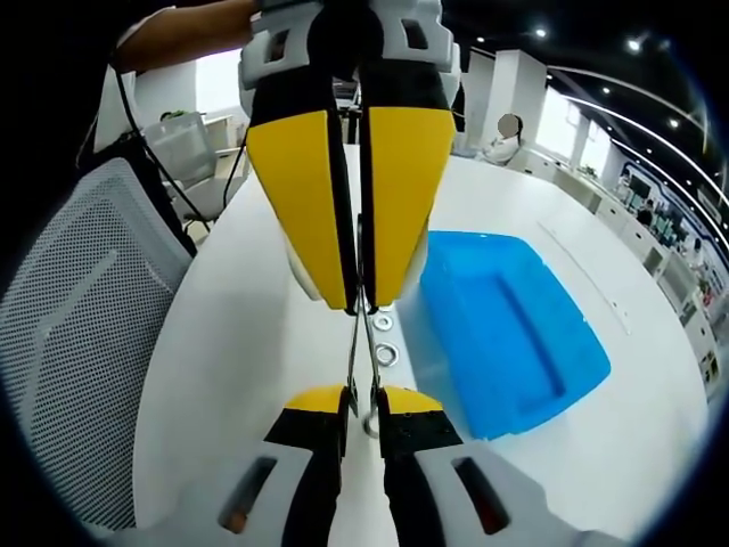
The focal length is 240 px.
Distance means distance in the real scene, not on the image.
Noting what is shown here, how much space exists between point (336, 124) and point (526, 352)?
21.7 centimetres

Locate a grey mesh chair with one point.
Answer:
(80, 342)

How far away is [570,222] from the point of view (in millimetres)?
451

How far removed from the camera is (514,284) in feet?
0.73

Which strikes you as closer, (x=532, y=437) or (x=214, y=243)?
(x=532, y=437)

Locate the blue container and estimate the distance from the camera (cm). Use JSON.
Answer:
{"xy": [513, 329], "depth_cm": 19.0}

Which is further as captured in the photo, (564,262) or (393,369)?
(564,262)

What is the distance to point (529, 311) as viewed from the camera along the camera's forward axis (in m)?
0.20

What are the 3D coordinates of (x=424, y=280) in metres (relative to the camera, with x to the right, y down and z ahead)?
(0.051, 0.003, 0.212)

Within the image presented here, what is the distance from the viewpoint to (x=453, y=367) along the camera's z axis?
0.16 m

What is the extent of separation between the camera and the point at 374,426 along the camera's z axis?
0.13 meters

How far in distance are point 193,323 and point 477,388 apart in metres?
0.22

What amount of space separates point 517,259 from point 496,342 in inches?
3.83

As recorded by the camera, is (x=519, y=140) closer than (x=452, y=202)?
No

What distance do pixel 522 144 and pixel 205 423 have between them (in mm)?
2652

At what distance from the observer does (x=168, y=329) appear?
154mm

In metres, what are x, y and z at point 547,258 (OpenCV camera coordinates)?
(0.281, -0.031, 0.300)

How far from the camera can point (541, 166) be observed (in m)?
2.32

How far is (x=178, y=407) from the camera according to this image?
110 millimetres
